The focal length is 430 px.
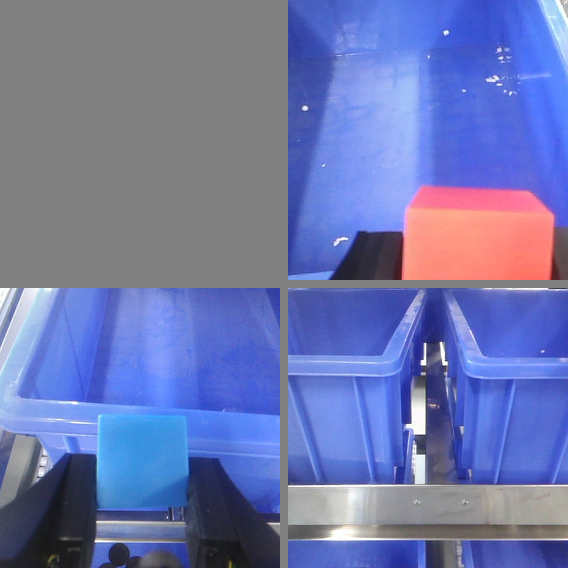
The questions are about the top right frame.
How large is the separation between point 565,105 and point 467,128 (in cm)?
20.5

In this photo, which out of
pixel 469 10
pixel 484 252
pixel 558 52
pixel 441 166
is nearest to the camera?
pixel 484 252

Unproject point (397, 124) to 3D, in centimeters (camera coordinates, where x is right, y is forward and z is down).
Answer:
(-3.6, 52.5, -1.9)

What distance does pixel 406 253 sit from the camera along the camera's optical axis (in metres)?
0.096

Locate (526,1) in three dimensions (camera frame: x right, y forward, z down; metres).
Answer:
(0.100, 0.431, -0.142)

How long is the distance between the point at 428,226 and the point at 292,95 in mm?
526

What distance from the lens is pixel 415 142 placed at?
500mm

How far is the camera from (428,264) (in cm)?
9.5

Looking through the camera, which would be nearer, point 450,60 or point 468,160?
point 468,160

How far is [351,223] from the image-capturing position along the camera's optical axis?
0.430m

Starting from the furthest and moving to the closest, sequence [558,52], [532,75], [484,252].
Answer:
[532,75]
[558,52]
[484,252]

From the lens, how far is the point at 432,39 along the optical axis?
24.53 inches

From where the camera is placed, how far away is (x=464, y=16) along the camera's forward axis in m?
0.601

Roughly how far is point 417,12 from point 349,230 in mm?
322

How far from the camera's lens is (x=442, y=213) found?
9.3 cm

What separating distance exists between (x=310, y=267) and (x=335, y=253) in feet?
0.078

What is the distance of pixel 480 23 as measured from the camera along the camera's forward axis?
0.608m

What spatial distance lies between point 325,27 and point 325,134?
172mm

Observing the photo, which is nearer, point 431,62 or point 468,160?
point 468,160

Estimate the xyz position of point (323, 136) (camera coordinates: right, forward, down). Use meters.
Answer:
(-0.122, 0.523, -0.004)

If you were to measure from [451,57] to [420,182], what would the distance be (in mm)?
232

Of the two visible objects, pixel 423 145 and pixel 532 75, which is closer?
pixel 532 75

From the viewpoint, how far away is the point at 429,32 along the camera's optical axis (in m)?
0.616
